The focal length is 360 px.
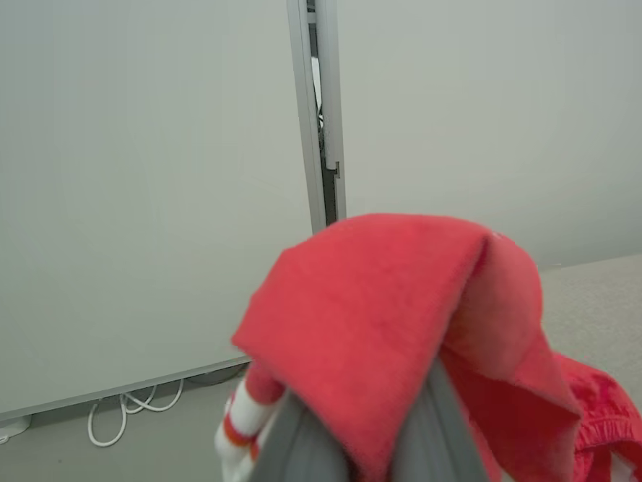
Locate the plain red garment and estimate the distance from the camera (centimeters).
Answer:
[607,436], 20.8 centimeters

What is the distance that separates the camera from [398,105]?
2.146 feet

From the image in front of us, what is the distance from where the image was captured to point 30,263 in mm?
662

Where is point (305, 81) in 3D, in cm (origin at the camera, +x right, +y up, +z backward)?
(-2.7, 27.7, -62.1)

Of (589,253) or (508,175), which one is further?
(589,253)

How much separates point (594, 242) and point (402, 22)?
0.806 metres

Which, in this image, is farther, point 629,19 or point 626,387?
point 629,19

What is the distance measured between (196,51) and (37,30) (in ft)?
0.679

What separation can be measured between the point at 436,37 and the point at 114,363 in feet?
2.955

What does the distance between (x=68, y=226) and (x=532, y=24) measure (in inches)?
35.97

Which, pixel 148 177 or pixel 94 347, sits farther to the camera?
pixel 94 347

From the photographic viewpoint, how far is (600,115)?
72.0cm

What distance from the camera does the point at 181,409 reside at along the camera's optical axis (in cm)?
83.0

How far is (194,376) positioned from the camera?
35.84 inches

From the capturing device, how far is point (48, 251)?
25.97 inches

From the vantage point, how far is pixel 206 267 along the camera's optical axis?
0.729 meters

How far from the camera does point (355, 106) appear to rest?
0.646 metres

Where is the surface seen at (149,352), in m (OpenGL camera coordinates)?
(-0.357, -0.233, -0.786)
